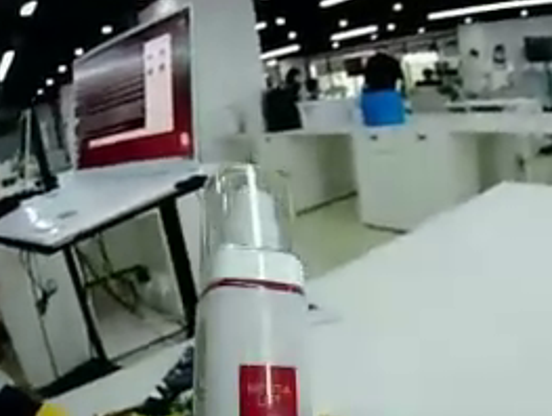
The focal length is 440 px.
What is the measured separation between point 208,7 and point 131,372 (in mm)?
4715

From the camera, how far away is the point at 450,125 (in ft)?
8.851

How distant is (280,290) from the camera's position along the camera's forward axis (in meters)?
0.117

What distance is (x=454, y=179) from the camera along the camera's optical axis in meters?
2.633

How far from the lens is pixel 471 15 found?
523.6 cm

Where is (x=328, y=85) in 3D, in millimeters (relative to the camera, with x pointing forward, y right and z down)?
(5154, 634, -1471)

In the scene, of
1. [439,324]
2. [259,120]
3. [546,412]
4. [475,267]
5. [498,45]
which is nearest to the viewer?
[546,412]

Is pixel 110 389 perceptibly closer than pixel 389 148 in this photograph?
Yes

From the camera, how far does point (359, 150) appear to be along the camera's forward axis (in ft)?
10.103

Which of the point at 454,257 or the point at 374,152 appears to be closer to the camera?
the point at 454,257

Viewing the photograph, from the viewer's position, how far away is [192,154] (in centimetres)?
58.5

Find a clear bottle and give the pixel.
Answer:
[252, 393]

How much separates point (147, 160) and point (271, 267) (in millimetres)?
560

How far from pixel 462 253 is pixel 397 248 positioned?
0.111 m

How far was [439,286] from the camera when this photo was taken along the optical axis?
55.3 centimetres

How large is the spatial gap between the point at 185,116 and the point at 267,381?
530mm

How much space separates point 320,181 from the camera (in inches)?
155.61

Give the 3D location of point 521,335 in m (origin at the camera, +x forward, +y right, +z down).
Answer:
(0.400, 0.259, 0.129)
